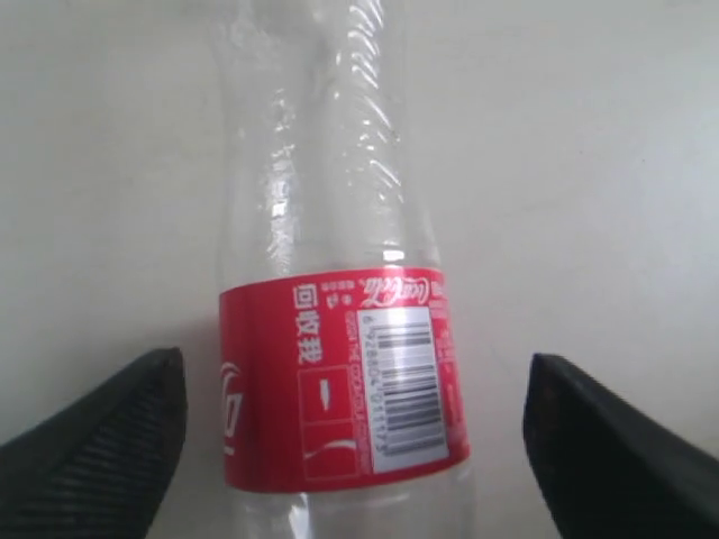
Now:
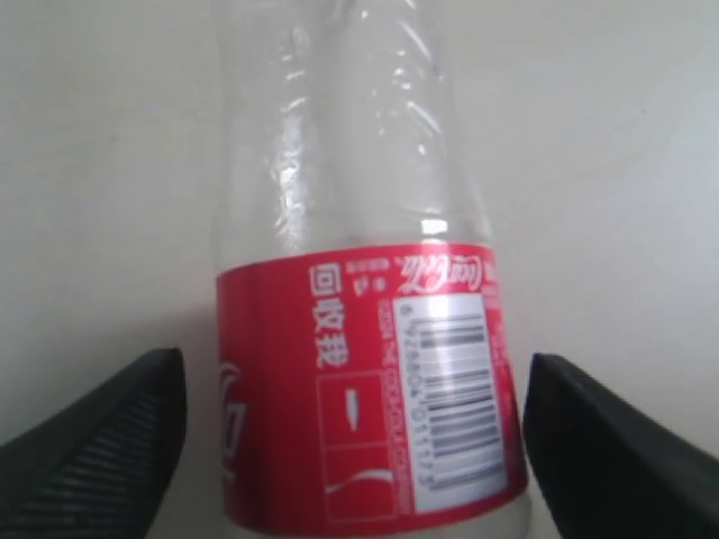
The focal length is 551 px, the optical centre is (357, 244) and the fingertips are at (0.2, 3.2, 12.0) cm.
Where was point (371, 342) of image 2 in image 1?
[340, 343]
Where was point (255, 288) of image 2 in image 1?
[251, 303]
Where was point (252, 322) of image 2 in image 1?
[248, 329]
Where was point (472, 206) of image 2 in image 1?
[423, 238]
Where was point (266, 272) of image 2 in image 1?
[259, 291]
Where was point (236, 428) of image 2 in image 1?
[234, 413]
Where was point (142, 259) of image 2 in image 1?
[156, 279]
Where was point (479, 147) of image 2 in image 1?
[432, 192]
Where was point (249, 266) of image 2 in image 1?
[246, 286]
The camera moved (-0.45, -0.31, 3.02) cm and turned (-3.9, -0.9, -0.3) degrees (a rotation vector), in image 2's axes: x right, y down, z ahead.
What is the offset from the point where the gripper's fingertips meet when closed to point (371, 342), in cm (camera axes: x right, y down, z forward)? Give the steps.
Match in image 1: (340, 343)
Lens distortion: small
Corrected for the turn = (340, 343) rotated by (3.9, 0.9, 0.3) degrees = (348, 305)
Disparity in y = 305 - 342 = -37 px
Pixels from centre = 305 - 244 = 61 px
Depth = (focal length * move down - pixels from centre * move ahead) / disparity = (551 * (-0.31) - 61 * 3.02) / (-37) = (-170.81 - 184.22) / (-37) = -355.03 / (-37) = 9.6 cm
Right of the camera = (x - centre x) * depth / focal length = (371 - 357) * 9.6 / 551 = 0.2 cm
Down from the camera = (y - centre y) * depth / focal length = (342 - 244) * 9.6 / 551 = 1.7 cm
From the fingertips = (right, down, depth) - fingertips = (0.2, 1.7, 9.6) - (0.2, 3.2, 12.0) = (0.0, -1.5, -2.4) cm
Between the fingers? no
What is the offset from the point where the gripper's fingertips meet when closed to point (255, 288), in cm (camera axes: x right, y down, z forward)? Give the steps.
Match in image 1: (251, 303)
Lens distortion: small
Corrected for the turn = (251, 303) rotated by (3.9, 0.9, 0.3) degrees = (260, 265)
Disparity in y = 265 - 288 = -23 px
Pixels from centre = 265 - 244 = 21 px
Depth = (focal length * move down - pixels from centre * move ahead) / disparity = (551 * (-0.31) - 21 * 3.02) / (-23) = (-170.81 - 63.42) / (-23) = -234.23 / (-23) = 10.2 cm
Right of the camera = (x - centre x) * depth / focal length = (255 - 357) * 10.2 / 551 = -1.9 cm
Down from the camera = (y - centre y) * depth / focal length = (288 - 244) * 10.2 / 551 = 0.8 cm
From the fingertips = (right, down, depth) - fingertips = (-1.9, 0.8, 10.2) - (0.2, 3.2, 12.0) = (-2.1, -2.4, -1.8) cm
Between the fingers? no
